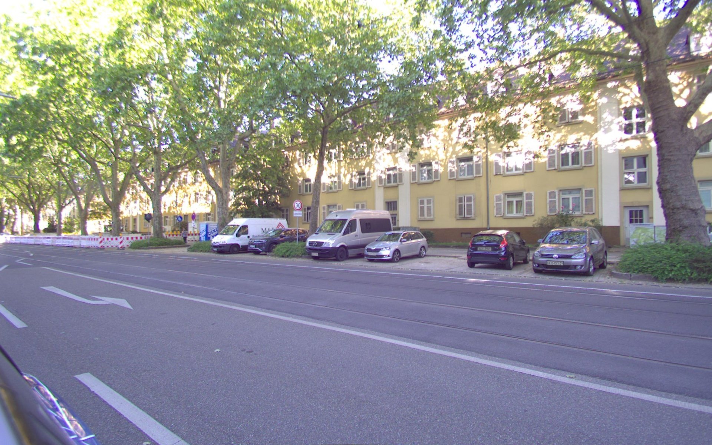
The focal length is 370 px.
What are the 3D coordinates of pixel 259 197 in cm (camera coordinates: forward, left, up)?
(3749, 923, 239)

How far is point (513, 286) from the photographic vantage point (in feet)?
30.3

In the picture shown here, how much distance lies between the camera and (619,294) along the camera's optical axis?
7.81 meters

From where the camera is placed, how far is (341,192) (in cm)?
3584

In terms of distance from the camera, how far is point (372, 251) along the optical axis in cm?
1745

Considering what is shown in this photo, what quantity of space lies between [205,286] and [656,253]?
13544 mm

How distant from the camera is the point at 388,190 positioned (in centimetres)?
3238

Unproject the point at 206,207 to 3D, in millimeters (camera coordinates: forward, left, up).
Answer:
(50078, 19437, 1755)

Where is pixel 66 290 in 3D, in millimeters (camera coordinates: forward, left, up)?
(9549, 7317, -1732)

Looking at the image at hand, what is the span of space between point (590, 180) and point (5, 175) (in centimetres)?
7151

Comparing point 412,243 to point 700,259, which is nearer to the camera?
point 700,259

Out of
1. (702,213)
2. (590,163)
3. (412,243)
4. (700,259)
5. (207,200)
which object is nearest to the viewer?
(700,259)

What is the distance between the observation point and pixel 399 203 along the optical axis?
3159 centimetres

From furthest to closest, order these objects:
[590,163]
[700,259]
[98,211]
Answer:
[98,211], [590,163], [700,259]

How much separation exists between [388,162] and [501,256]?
19841mm

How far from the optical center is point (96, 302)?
7790 millimetres

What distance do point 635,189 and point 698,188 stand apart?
11839 millimetres

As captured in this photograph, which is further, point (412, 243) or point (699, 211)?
point (412, 243)

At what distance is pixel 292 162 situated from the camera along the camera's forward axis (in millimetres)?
40247

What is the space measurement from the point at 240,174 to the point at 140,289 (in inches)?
1162

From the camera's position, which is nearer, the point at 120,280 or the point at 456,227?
the point at 120,280

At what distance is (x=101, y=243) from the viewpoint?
33908 mm

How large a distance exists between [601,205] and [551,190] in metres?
2.93
